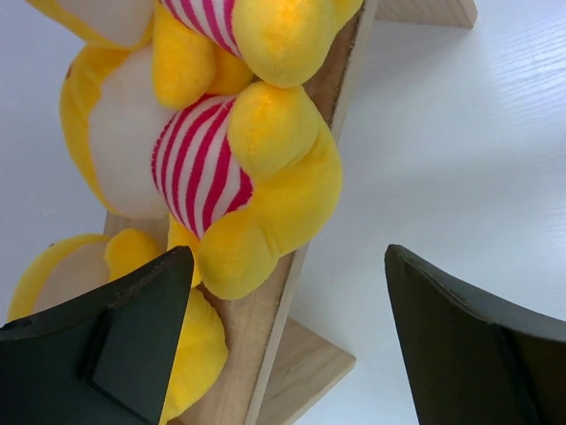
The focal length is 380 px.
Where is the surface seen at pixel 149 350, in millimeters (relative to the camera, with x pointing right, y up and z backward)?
(-38, -39, -106)

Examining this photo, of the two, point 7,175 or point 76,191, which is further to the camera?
point 76,191

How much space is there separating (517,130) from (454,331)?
1.041 ft

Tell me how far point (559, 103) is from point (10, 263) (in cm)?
63.5

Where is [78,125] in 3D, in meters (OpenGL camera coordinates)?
(-0.107, 0.046, -0.194)

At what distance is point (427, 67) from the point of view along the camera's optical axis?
37.4cm

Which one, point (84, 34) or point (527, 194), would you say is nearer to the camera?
point (84, 34)

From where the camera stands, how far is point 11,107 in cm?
49.6

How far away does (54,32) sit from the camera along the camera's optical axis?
1.828 feet

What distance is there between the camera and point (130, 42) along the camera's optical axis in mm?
182

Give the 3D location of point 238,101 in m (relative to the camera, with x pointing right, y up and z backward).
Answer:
(-0.017, 0.043, -0.144)

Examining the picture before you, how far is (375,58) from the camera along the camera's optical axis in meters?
0.404

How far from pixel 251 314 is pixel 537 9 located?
352mm

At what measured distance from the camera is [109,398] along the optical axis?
3.28 inches

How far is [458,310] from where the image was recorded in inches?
3.33

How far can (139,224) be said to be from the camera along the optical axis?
0.829ft

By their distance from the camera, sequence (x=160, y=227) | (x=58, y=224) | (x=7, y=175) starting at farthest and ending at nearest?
(x=58, y=224) → (x=7, y=175) → (x=160, y=227)

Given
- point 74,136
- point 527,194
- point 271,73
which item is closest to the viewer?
point 271,73

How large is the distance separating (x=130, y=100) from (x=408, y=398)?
396mm

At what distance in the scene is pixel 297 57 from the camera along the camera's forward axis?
11.6 cm

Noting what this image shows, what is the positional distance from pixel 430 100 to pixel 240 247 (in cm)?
30.2

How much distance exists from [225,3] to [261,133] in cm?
4.8
